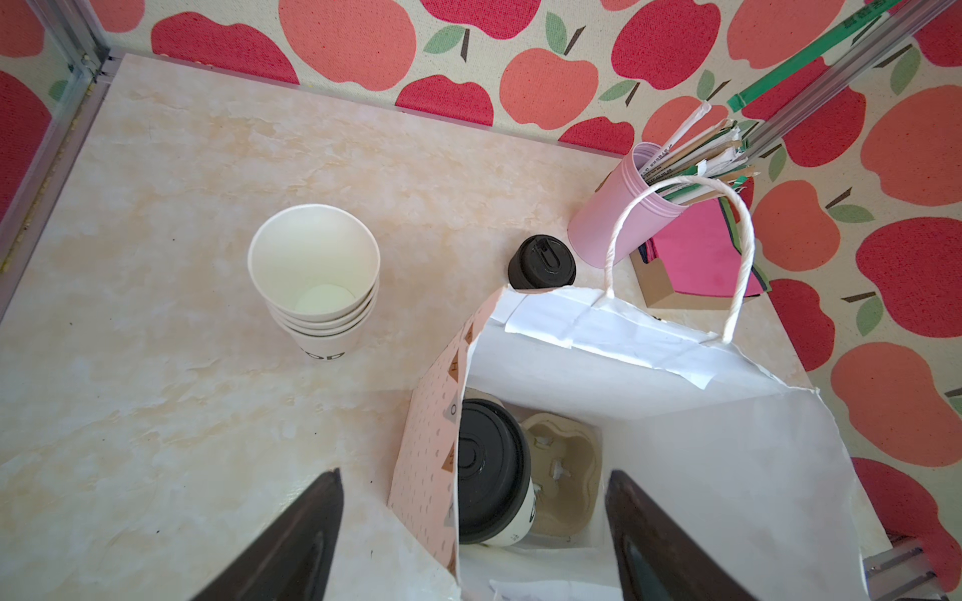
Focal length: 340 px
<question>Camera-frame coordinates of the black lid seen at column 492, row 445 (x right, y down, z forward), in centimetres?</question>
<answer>(1.2, 9.1, 21.7)</answer>
